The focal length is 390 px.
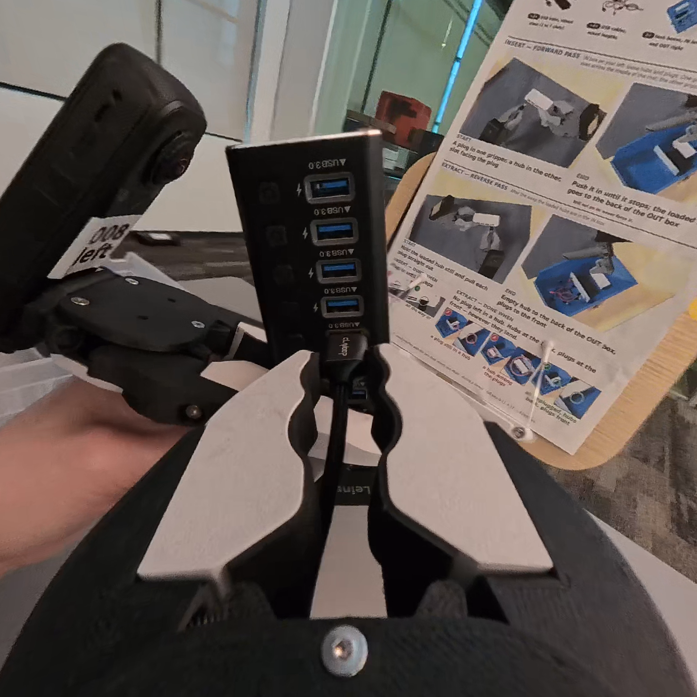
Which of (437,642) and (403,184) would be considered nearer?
(437,642)

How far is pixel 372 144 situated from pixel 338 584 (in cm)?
34.1

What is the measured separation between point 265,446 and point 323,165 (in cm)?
9.8

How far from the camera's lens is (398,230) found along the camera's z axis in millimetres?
475

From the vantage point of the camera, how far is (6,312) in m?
0.144

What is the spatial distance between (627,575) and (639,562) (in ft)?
1.821

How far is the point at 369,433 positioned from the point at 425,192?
1.209ft

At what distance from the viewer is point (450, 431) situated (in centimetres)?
9.0

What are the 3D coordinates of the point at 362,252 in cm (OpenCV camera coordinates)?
(0.5, -3.5, 14.7)

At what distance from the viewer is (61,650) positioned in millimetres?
51

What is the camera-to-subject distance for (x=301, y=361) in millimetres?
120

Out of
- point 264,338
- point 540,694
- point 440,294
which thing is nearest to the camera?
point 540,694

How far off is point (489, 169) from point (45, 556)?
1.529 feet

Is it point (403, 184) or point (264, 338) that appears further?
point (403, 184)

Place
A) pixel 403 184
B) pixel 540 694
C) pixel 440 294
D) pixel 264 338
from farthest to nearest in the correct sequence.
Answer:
1. pixel 403 184
2. pixel 440 294
3. pixel 264 338
4. pixel 540 694

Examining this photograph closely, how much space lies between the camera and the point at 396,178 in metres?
3.834

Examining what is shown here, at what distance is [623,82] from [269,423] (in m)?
0.455

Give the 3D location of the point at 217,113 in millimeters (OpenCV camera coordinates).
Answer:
(-957, -1707, 3021)

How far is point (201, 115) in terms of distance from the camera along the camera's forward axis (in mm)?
146

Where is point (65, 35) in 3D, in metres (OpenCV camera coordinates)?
(-1.499, -1.649, 2.222)

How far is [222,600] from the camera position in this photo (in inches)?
2.37

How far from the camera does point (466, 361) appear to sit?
0.413m

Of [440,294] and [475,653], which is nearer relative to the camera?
[475,653]
